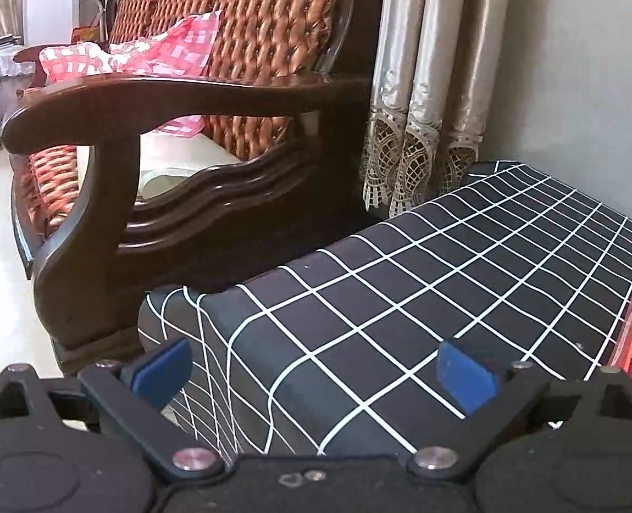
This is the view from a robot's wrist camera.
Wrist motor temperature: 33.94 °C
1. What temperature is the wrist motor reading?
The wrist motor is reading 33.94 °C.
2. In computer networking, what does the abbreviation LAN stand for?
Local area network
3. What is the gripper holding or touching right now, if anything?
Nothing that can be seen
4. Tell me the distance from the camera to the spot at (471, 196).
44 cm
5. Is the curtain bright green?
No, the curtain is a silvery beige colour.
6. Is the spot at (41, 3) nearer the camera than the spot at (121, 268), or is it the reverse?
The spot at (121, 268)
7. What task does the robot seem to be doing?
No clear task can be made out, as the open gripper is just facing a covered surface beside a wooden seat.
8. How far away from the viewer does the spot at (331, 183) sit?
72 cm
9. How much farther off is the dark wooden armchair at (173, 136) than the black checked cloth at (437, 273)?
46 cm
